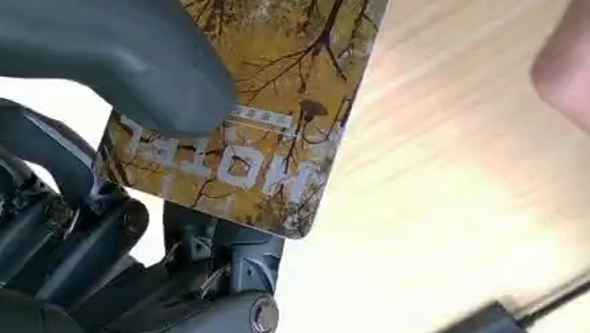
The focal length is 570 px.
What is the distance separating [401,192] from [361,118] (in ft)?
0.174

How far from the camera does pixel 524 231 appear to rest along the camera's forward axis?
33.4 cm

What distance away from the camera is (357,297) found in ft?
1.117

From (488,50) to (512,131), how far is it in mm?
49

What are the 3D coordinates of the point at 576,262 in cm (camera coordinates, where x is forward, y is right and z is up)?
(36.2, 16.7, -5.8)

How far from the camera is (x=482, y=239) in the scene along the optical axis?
0.331 m

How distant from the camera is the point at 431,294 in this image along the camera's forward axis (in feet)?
1.156

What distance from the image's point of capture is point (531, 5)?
247mm

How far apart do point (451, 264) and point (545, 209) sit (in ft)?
0.189

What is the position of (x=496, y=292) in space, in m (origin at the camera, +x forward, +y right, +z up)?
(0.365, 0.122, -0.078)

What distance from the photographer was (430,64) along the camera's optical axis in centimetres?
25.2

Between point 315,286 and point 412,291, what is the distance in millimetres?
62

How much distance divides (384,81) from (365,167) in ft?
0.151

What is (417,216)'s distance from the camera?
307 mm

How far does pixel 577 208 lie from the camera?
331mm

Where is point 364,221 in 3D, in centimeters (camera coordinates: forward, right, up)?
(30.1, 3.5, -2.9)

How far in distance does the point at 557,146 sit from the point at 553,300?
135 millimetres

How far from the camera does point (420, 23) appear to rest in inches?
9.40
